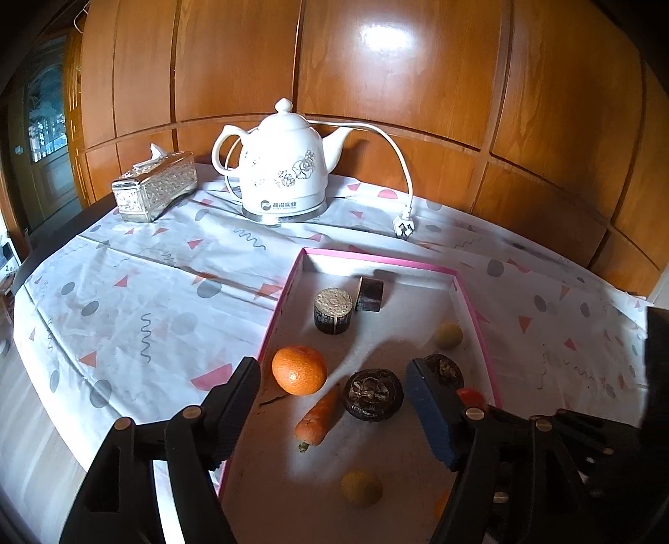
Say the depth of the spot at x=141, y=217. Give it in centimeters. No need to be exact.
About 39 centimeters from the camera.

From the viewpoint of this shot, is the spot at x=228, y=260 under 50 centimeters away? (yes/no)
yes

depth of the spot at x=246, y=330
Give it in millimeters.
Its depth is about 234 millimeters.

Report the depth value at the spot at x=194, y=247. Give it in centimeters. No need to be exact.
Somewhere near 33 centimeters.

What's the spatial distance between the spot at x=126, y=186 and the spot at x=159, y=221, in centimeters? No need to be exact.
Estimated: 11 centimeters.

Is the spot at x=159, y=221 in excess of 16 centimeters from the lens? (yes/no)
yes

